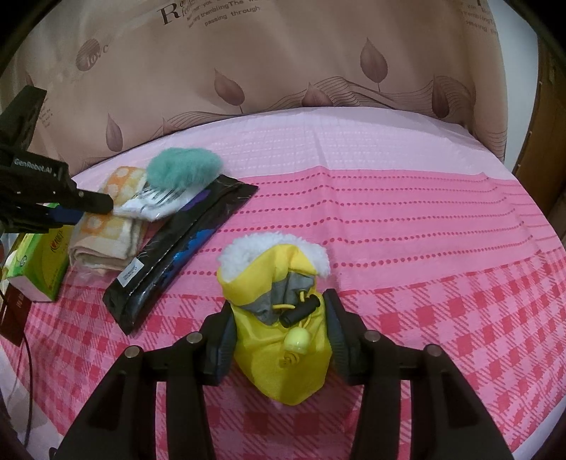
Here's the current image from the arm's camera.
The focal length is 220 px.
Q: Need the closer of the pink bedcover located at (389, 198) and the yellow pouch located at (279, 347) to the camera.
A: The yellow pouch.
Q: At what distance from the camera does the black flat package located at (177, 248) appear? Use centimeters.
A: 14.0 cm.
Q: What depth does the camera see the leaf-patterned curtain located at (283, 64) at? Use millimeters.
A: 253 mm.
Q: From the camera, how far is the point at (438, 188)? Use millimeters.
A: 180 mm.
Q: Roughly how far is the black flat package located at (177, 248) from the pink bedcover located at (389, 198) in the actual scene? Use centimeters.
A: 17.3 cm.
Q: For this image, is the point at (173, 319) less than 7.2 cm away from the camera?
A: No.
